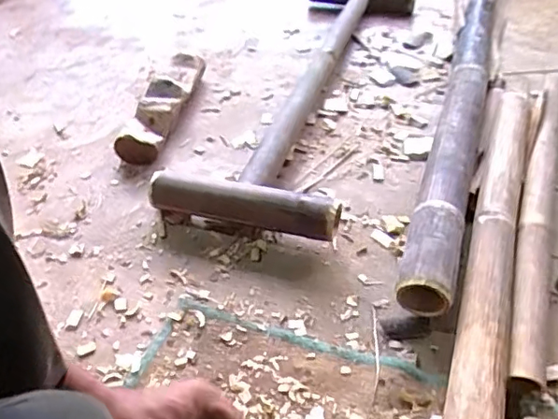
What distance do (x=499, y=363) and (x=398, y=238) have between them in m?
0.231

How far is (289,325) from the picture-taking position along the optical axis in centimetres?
65.5

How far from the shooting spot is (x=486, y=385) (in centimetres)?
52.9

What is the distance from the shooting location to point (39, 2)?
130.6 cm

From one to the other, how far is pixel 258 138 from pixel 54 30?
0.614 metres

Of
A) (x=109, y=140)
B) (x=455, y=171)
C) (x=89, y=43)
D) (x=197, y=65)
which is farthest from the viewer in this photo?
(x=89, y=43)

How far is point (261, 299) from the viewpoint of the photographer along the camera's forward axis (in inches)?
26.75

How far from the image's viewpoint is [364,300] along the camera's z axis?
2.219 feet

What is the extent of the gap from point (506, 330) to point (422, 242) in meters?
0.129

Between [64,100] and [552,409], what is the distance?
92.7 centimetres

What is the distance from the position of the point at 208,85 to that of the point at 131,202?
0.342m

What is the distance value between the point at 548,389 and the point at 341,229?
1.019ft

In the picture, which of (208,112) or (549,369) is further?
(208,112)

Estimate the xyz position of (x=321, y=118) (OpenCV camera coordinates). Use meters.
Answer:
(0.074, -0.157, 0.951)

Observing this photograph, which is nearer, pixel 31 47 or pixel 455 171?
pixel 455 171

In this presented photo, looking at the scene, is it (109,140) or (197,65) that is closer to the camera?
(109,140)

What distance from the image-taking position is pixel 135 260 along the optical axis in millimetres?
729

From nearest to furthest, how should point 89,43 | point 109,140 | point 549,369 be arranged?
point 549,369, point 109,140, point 89,43

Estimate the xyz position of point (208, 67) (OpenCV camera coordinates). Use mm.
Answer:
(-141, -284, 1107)

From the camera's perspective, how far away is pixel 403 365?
1.972ft

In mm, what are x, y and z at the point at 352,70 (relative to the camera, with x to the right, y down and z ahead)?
(143, -269, 1073)

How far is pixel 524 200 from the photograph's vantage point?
2.433 feet

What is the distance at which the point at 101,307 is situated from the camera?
0.676 meters
